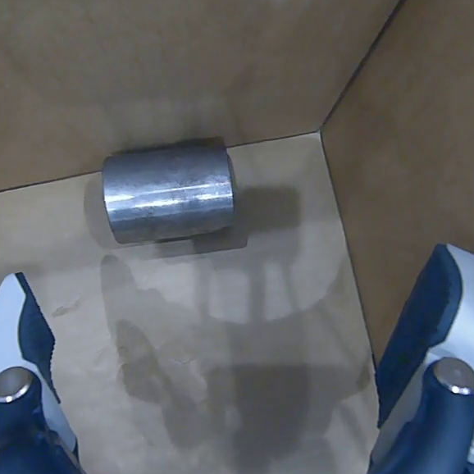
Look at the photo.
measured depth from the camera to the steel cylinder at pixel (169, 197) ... 16 centimetres
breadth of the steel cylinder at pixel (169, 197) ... 5 centimetres
